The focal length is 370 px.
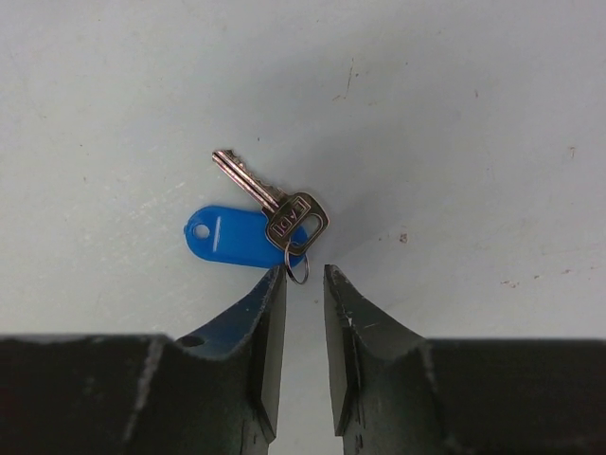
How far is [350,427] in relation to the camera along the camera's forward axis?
0.223ft

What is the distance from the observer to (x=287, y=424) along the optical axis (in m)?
0.172

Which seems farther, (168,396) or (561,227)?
(561,227)

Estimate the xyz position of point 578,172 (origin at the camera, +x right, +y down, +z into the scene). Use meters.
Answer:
(0.127, -0.027, 0.172)

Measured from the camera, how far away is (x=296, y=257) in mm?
155

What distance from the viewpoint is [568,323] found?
0.610 feet

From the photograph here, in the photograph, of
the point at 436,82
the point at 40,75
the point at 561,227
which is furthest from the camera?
the point at 561,227

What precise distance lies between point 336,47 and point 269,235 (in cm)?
7.9

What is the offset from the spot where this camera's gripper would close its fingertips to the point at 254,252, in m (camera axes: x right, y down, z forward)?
(-0.020, -0.008, 0.002)

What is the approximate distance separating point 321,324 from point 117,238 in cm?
9.2

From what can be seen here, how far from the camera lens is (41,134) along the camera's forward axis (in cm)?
13.4

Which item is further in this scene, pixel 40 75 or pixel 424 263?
pixel 424 263

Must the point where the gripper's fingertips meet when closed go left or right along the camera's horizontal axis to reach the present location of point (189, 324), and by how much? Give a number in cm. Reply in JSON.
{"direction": "left", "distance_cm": 4.8}

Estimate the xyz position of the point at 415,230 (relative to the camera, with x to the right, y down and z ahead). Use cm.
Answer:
(4.8, 0.0, 16.4)

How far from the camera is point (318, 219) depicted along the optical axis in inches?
6.09

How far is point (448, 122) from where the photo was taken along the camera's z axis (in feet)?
0.517

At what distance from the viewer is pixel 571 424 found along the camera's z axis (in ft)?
0.098

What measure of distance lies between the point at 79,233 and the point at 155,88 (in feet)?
0.208

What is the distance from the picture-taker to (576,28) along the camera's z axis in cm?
15.9

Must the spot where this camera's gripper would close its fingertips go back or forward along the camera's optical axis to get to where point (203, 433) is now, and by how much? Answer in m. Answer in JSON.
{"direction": "back", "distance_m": 0.103}

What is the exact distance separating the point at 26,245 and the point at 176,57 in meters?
0.092

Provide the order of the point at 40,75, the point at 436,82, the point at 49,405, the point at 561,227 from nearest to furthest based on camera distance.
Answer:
the point at 49,405, the point at 40,75, the point at 436,82, the point at 561,227

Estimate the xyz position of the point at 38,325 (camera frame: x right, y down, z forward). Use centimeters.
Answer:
(-10.8, 3.8, 14.7)

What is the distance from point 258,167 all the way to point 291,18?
0.058m

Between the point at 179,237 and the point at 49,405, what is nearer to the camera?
the point at 49,405

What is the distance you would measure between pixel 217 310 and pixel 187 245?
3.0 cm

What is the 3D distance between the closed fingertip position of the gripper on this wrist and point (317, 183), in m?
0.037
